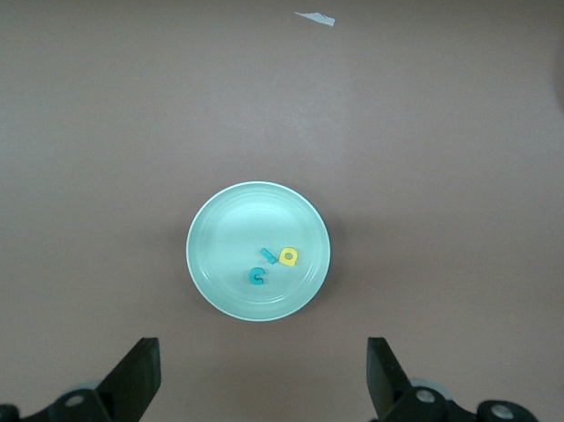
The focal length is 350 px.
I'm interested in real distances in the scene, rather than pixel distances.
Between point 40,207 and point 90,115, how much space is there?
5.95 inches

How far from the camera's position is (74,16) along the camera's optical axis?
473 millimetres

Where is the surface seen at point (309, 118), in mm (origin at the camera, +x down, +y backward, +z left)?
(-129, -489, -39)

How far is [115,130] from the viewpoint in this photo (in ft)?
1.612

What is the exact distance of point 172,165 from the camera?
0.497 meters

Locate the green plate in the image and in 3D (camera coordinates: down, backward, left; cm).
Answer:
(224, 234), at (3.4, -50.6, 8.2)

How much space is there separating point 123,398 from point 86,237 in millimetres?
455

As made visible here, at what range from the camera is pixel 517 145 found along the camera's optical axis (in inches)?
19.40

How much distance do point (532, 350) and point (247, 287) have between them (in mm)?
446

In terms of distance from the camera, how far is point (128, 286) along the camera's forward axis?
0.519 meters

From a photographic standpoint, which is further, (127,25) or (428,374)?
(428,374)

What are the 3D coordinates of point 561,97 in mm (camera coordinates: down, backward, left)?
(-159, -484, -390)

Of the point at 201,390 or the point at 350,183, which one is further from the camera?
the point at 201,390

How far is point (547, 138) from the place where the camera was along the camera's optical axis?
49.2 cm

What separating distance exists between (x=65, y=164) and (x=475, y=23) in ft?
1.961

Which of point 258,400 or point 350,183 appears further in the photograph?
point 258,400

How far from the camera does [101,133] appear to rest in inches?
19.36

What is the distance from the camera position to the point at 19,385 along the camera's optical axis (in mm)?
538
